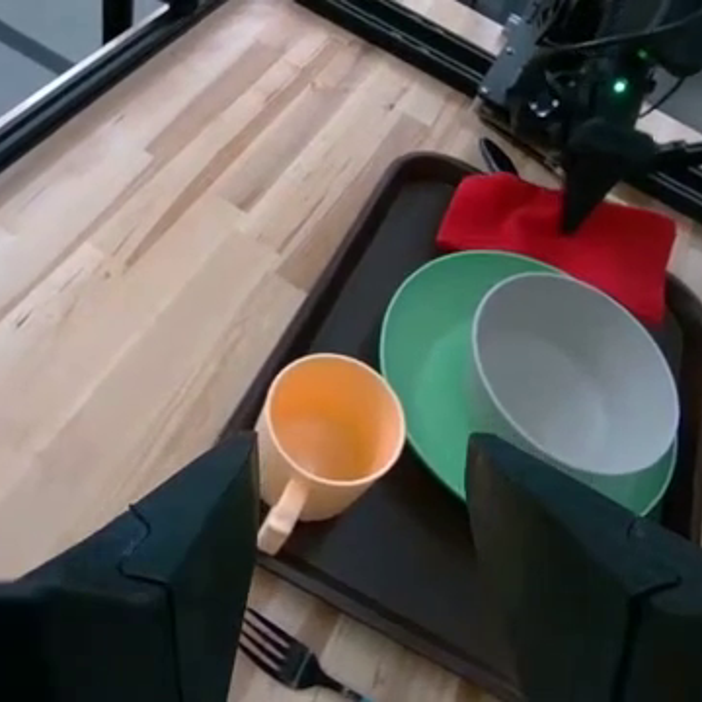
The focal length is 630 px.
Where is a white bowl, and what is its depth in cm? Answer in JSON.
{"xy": [576, 392], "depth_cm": 51.0}
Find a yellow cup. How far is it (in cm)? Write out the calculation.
Position in the image: (334, 418)
Opposite edges: (331, 355), (331, 515)
Apparent span = 515 - 355 = 160 px
Actual span ~ 9.8 cm
Distance from the camera = focal length * actual span / apparent span = 630 * 9.8 / 160 = 38.6 cm
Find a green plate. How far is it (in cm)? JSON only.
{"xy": [424, 338], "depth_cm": 52.0}
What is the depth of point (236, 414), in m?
0.450
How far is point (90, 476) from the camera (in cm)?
41.4
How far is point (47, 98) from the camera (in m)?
0.558
